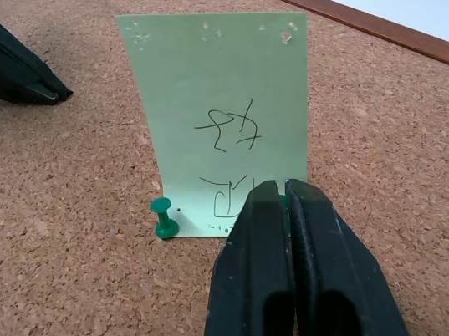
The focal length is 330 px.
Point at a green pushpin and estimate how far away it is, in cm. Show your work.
Location: (162, 219)
Edges: (156, 198), (170, 238)
Apparent size = √((170 - 156)² + (238 - 198)²) = 42 px
Physical size ≈ 1.4 cm
Distance from the camera = focal length × physical size / apparent size = 330 × 1.4 / 42 = 11.0 cm
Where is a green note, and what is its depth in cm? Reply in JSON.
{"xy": [222, 120], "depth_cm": 10.3}
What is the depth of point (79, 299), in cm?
9.7
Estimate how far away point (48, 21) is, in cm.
21.4
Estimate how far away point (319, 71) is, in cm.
16.7
